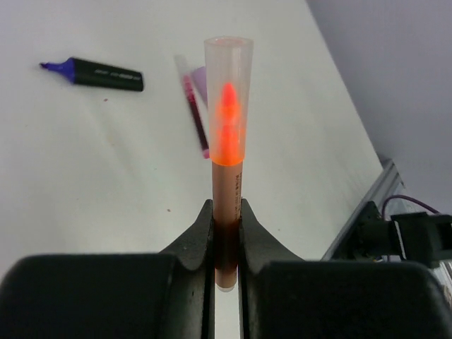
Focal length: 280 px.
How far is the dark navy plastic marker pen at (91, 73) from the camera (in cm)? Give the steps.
Actual size: about 2.5 cm
Edges: (89, 85), (94, 62)
Apparent size = sqrt((94 - 89)^2 + (85 - 62)^2) = 24 px
Depth = focal length * actual size / apparent size = 280 * 2.5 / 24 = 29.2 cm
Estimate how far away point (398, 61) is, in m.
0.640
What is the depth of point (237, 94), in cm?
8.0
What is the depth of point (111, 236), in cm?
26.7
